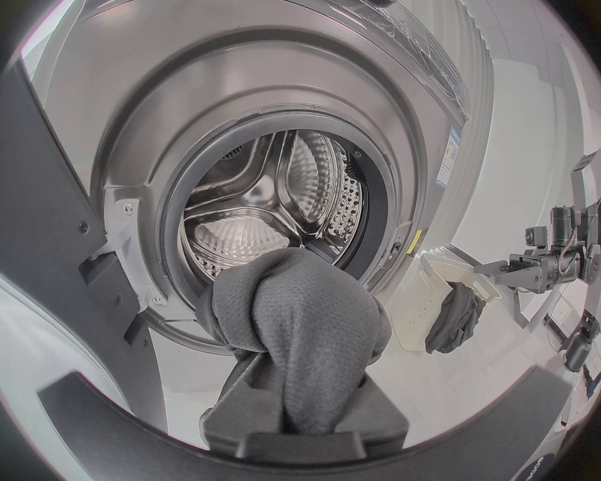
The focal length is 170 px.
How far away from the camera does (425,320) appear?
0.480 meters

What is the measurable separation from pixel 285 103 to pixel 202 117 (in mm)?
68

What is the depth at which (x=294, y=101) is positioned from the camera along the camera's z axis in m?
0.118

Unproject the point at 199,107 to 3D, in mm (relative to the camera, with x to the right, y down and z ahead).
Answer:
(-77, -101, 94)

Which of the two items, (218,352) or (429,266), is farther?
(429,266)

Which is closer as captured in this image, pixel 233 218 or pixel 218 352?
pixel 218 352

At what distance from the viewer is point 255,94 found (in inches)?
4.15

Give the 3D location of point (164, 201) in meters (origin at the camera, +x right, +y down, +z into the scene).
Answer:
(-0.116, -0.033, 0.117)

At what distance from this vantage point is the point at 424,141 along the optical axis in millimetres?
181

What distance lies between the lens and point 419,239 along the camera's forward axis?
303mm

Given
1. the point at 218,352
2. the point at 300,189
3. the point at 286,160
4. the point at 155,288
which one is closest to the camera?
the point at 155,288

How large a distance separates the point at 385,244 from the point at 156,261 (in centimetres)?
31.4

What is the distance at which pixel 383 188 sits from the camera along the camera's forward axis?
0.674 feet

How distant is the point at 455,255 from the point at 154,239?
272.8 centimetres

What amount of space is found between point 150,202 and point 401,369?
817 mm

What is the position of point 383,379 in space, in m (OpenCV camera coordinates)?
(0.288, 0.489, 0.445)

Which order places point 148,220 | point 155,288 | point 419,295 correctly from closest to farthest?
point 148,220
point 155,288
point 419,295

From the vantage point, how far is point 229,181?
38.6 centimetres

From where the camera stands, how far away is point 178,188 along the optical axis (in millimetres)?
117

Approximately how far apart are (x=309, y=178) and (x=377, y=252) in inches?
12.16

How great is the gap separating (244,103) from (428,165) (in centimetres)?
26.5

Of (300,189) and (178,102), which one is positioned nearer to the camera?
(178,102)

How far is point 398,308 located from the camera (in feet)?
2.180
